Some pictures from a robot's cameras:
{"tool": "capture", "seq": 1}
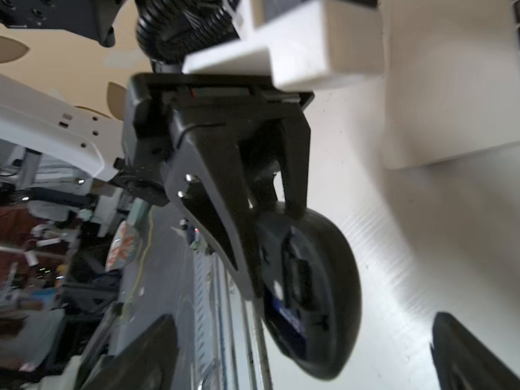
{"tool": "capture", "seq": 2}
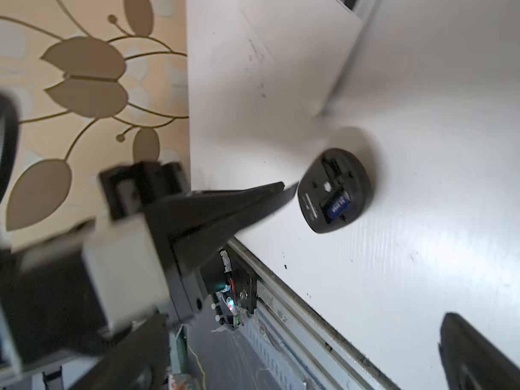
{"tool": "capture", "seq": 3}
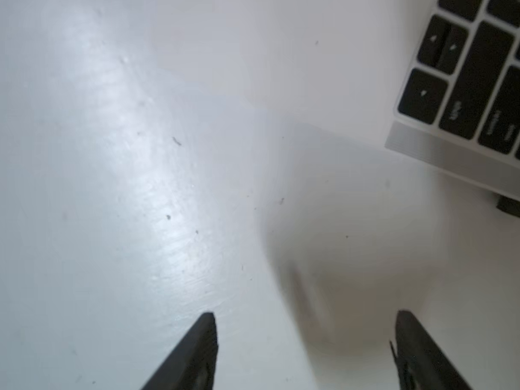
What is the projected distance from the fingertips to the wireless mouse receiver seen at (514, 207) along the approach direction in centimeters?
5.4 centimeters
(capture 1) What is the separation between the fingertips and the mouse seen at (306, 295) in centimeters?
1.3 centimeters
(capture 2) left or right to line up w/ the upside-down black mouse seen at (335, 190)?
Right
